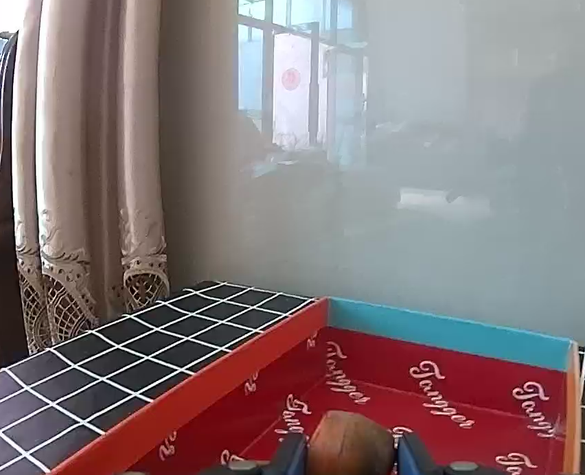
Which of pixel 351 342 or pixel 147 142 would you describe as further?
pixel 147 142

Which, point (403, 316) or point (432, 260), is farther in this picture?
point (432, 260)

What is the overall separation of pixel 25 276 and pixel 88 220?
11.3 centimetres

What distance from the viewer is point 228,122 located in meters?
0.616

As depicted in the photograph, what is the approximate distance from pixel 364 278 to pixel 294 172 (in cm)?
14.3

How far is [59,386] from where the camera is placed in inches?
13.13

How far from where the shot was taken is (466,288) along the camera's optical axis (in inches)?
18.97

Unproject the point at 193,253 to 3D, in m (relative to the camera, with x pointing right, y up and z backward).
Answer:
(-0.132, -0.019, -0.676)

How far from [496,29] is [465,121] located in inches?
3.87

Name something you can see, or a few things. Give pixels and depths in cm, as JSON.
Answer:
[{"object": "red box", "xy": [561, 353], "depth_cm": 26.5}]

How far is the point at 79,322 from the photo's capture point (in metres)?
0.599

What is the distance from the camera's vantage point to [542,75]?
1.364 ft

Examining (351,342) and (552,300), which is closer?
(351,342)

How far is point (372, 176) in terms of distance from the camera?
524mm

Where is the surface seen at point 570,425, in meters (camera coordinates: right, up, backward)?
(0.120, -0.078, -0.186)

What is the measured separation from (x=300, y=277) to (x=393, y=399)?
28.7 cm

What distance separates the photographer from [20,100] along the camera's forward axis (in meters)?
0.574

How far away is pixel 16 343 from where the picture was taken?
0.682 meters
